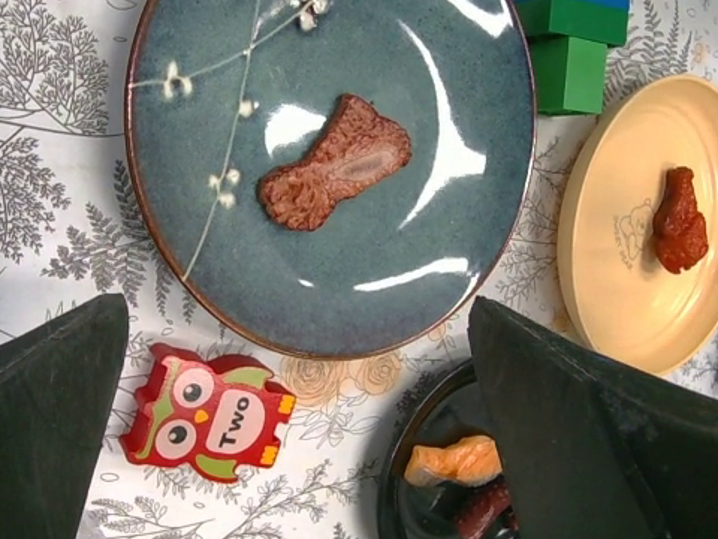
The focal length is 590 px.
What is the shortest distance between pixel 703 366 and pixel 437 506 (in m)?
0.287

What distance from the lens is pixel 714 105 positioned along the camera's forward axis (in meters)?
0.411

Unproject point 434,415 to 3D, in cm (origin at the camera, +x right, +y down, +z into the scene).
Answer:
(4.2, 8.2, 33.9)

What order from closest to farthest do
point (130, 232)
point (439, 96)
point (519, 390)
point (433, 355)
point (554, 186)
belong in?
point (519, 390) < point (130, 232) < point (439, 96) < point (433, 355) < point (554, 186)

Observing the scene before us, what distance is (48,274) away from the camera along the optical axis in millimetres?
223

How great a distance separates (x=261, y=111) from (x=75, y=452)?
173mm

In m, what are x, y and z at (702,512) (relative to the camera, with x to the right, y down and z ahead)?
(0.037, 0.027, 0.069)

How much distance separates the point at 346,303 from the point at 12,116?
0.163 metres

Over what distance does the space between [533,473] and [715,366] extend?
482mm

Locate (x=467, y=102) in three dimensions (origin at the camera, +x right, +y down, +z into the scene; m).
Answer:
(0.056, -0.087, 0.306)

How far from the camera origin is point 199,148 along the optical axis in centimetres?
23.3

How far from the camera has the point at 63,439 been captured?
10.8 cm

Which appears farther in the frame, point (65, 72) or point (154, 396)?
point (154, 396)

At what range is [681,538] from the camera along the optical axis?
0.073m

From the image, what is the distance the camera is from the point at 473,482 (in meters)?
0.357

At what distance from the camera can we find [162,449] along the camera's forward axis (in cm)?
24.3

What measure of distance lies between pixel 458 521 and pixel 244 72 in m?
0.281

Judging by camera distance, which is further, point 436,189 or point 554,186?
point 554,186

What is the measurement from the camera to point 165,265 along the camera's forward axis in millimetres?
248

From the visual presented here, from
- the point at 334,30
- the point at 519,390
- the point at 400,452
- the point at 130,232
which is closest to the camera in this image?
the point at 519,390

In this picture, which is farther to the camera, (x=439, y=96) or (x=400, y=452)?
(x=400, y=452)

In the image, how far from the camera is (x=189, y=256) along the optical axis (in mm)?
229

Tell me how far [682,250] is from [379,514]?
0.267 m
